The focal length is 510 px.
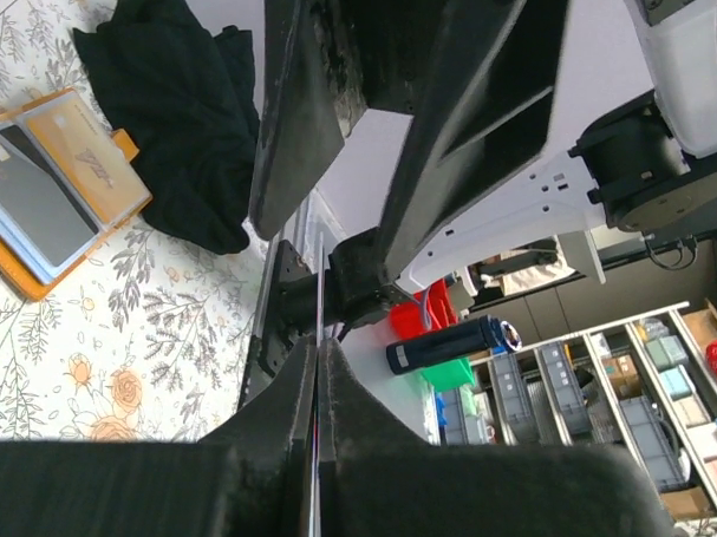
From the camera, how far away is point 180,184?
43.4cm

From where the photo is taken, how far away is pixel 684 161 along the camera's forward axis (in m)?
0.410

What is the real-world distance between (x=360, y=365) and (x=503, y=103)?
2.064 feet

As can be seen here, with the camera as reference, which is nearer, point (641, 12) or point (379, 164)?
point (641, 12)

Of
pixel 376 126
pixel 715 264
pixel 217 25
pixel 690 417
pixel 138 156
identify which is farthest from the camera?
pixel 715 264

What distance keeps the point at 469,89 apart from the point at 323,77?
61 millimetres

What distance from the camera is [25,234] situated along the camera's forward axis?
0.964ft

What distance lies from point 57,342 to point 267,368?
0.226 meters

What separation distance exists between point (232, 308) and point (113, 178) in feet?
0.555

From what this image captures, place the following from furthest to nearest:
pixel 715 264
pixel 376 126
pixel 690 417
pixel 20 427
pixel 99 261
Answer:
pixel 715 264
pixel 690 417
pixel 376 126
pixel 99 261
pixel 20 427

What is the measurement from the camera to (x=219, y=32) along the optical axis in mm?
653

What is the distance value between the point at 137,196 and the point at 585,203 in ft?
1.207

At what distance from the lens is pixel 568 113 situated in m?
0.723

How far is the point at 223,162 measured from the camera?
0.469 meters

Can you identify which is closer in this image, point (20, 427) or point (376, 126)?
point (20, 427)

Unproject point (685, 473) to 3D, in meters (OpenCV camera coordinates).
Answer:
(2.057, 1.296, 3.278)

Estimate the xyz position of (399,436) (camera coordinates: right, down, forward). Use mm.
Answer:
(6, 26, 78)

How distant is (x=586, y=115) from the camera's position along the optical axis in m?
0.724

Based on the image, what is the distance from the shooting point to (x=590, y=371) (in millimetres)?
3821

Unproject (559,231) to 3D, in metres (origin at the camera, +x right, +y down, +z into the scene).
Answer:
(0.176, -0.032, 0.459)

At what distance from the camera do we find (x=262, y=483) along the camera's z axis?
0.042 metres

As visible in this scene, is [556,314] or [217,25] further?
[556,314]
